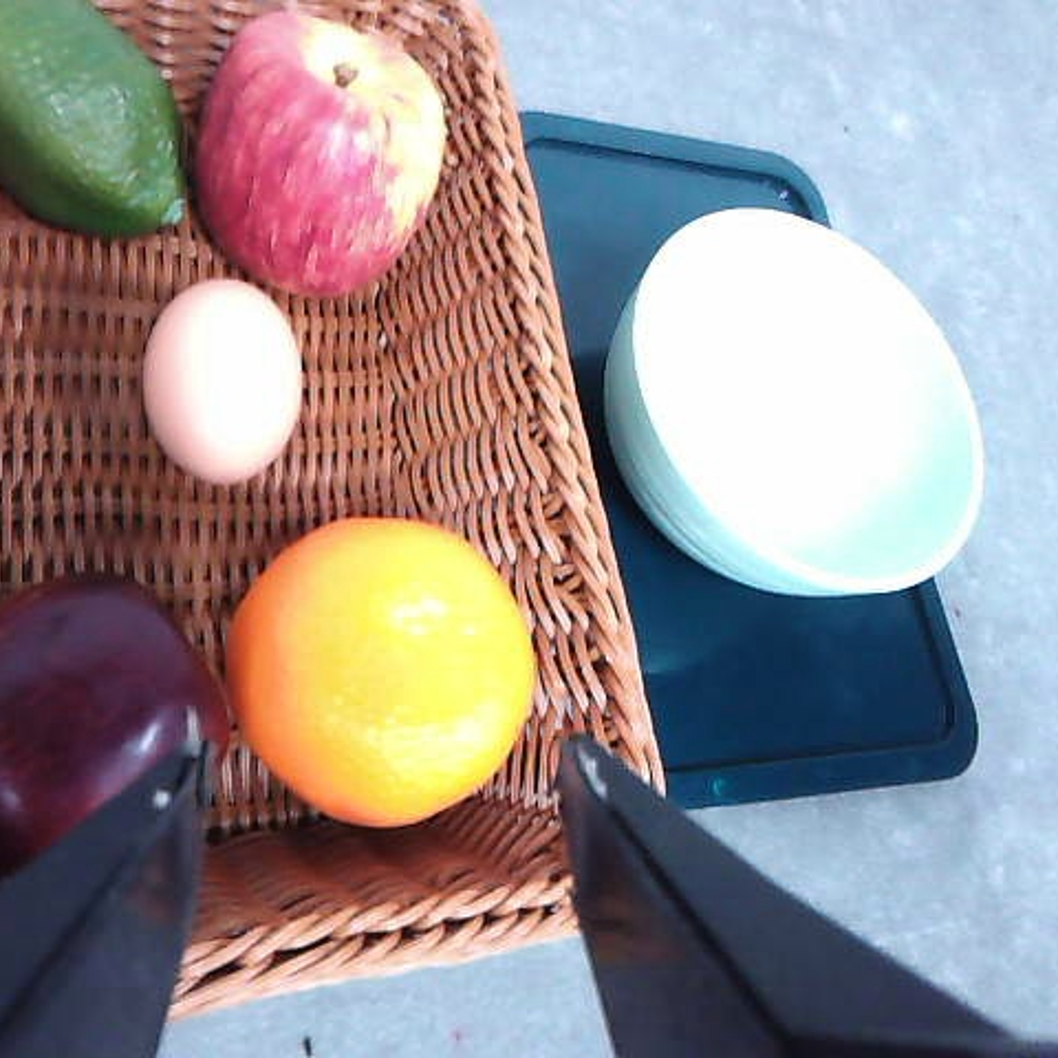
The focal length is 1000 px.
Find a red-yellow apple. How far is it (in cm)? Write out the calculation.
Pixel: (320, 142)
Edge pixels: (200, 121), (431, 194)
Size in pixels = √((431 - 200)² + (194 - 121)²) = 242 px
Actual size ≈ 6.8 cm
Depth = focal length · actual size / size in pixels = 1000 · 6.8 / 242 = 28.1 cm
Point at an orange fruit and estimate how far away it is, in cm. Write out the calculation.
Pixel: (380, 660)
Edge pixels: (274, 560), (487, 774)
Size in pixels = √((487 - 274)² + (774 - 560)²) = 302 px
Actual size ≈ 7.4 cm
Depth = focal length · actual size / size in pixels = 1000 · 7.4 / 302 = 24.5 cm
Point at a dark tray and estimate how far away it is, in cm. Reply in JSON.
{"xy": [781, 695], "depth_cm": 35.6}
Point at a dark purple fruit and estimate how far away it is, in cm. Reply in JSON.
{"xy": [76, 684], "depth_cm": 20.6}
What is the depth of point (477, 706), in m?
0.237
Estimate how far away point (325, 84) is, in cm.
26.8
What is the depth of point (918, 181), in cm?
49.1
